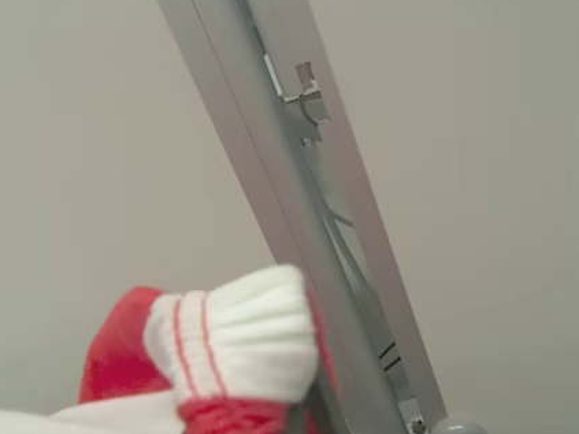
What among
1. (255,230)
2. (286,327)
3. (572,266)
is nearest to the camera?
(286,327)

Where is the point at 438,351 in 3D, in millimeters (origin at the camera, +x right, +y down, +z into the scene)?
(93, 84, 417)

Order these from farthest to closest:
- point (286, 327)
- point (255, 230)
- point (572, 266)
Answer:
point (255, 230) → point (572, 266) → point (286, 327)

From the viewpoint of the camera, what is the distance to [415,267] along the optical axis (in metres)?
0.40

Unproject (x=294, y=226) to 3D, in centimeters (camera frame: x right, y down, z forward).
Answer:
(0.2, 0.6, 40.0)

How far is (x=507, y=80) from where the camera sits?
34.6 cm

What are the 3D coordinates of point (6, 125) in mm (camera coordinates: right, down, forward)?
(-178, -57, 423)

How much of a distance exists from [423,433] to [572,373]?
0.10 m

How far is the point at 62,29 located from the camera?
0.39 metres

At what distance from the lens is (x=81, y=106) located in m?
0.41

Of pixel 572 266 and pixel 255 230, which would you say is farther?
pixel 255 230

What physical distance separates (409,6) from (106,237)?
0.23 metres

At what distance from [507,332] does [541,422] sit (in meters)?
0.07

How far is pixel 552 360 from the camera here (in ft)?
1.31

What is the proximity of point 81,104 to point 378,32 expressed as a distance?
0.18m

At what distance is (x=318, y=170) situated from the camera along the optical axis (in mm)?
387

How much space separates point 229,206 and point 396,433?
7.50 inches

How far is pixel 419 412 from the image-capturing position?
435 millimetres

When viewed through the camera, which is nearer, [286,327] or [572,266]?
[286,327]

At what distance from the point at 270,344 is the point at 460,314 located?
13.58 inches

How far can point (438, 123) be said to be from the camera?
14.30 inches

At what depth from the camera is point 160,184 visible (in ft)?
1.35
